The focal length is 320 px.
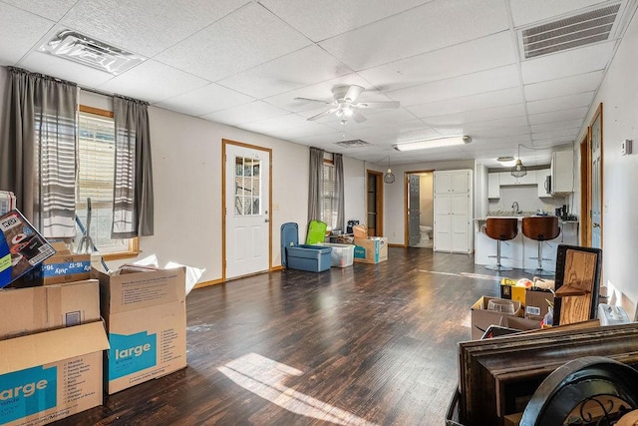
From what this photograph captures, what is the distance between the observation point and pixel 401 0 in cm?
197

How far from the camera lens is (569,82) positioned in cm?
328

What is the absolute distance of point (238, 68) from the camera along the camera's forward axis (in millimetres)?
2936

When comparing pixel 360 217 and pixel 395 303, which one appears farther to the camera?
pixel 360 217

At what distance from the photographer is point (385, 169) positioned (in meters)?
9.31

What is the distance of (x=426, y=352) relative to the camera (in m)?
2.53

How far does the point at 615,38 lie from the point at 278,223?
4845 mm

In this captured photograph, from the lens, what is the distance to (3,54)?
104 inches

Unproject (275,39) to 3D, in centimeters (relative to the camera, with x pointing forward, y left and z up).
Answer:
(242, 33, 131)

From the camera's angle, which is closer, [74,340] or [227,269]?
[74,340]

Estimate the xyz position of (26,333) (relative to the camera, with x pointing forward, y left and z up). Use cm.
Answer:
(172, 157, -65)

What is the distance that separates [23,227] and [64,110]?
6.24 feet

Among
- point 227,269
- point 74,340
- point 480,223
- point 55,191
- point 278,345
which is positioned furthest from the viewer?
point 480,223

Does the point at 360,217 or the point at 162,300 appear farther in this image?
the point at 360,217

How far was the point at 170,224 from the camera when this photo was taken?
4.24 metres

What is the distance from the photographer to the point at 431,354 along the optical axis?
8.19 ft

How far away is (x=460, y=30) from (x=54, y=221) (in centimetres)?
395

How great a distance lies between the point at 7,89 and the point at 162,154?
1.53m

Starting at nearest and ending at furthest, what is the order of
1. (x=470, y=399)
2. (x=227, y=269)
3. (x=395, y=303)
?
(x=470, y=399), (x=395, y=303), (x=227, y=269)

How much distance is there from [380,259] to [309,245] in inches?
65.3

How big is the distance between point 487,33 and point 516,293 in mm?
2244

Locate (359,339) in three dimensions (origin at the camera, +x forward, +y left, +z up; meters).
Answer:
(2.78, -0.35, -1.10)

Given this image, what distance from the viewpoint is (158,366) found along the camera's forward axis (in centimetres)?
216
